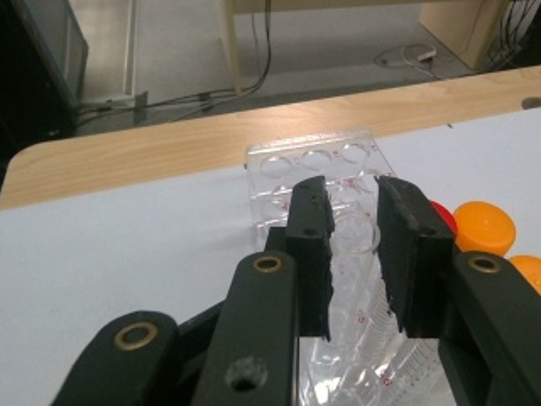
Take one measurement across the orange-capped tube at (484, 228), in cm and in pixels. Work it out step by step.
Real span ≈ 1.9 cm
Edges: (459, 228), (514, 228)
Span in pixels = 514 − 459 = 55 px
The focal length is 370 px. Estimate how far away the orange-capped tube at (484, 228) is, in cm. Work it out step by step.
Depth = focal length × real span / span in pixels = 370 × 1.9 / 55 = 12.8 cm
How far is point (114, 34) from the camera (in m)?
1.87
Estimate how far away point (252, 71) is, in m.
1.67
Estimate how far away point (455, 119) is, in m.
0.40
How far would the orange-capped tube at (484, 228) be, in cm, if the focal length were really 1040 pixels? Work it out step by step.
Depth = focal length × real span / span in pixels = 1040 × 1.9 / 55 = 35.9 cm
